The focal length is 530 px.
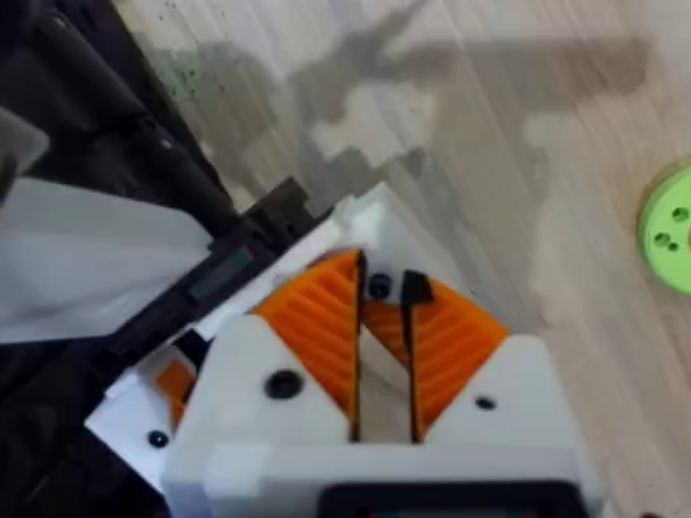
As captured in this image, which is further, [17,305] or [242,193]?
[242,193]

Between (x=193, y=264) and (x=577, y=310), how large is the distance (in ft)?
0.944

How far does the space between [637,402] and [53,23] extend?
0.428m

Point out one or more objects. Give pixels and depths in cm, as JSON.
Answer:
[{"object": "holder", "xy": [375, 216], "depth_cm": 19.2}]

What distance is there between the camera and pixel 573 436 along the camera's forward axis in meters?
0.117

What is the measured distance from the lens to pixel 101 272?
0.551 ft

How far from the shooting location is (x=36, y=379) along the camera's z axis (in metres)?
1.401

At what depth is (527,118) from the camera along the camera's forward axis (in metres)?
0.336

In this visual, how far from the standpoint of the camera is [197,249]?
7.65 inches

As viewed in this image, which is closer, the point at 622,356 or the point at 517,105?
the point at 517,105

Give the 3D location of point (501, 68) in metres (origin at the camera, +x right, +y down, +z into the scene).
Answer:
(0.100, -0.122, 0.329)

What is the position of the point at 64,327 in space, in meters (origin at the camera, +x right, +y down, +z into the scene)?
(-0.096, 0.023, 0.186)

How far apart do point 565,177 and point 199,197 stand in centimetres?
24.3

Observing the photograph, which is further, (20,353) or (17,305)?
(20,353)

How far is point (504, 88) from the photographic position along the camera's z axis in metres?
0.333

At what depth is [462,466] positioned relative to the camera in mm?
110

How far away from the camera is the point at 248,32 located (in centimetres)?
35.1

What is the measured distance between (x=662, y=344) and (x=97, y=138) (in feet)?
1.246
